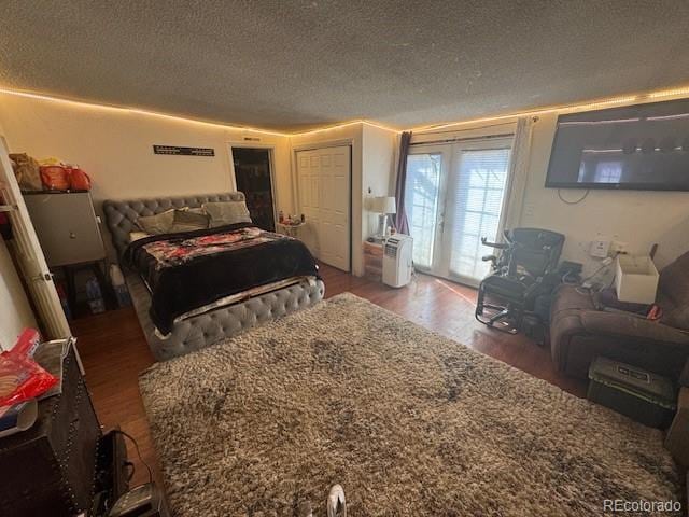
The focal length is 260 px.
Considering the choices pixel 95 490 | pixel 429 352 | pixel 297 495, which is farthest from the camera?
pixel 429 352

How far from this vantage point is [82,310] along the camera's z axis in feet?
10.1

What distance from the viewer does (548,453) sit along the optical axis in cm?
147

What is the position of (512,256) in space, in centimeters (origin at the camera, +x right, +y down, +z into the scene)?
(194, -2, 304)

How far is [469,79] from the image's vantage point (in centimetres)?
201

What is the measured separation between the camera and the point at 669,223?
7.77 ft

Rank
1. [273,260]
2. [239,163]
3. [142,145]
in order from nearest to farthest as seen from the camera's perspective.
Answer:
1. [273,260]
2. [142,145]
3. [239,163]

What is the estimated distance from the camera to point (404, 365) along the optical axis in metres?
2.14

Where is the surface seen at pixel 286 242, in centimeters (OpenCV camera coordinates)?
(-65, -18, 298)

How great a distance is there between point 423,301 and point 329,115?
2594mm

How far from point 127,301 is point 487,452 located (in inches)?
153

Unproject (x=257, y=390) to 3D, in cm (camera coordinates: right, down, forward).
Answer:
(-62, 95, 189)

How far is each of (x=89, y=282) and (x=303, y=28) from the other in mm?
3430

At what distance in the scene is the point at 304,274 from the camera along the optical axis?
9.99 ft

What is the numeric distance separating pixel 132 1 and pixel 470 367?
301 centimetres

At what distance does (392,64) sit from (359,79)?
356 millimetres

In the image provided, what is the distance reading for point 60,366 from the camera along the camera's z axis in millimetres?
1022

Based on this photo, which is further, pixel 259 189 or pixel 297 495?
pixel 259 189

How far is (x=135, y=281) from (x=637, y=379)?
4.40 meters

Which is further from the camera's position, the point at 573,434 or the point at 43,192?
the point at 43,192

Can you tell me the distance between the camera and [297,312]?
2.93 meters

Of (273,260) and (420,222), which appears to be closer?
(273,260)

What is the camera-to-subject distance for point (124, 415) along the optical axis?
1.74 m
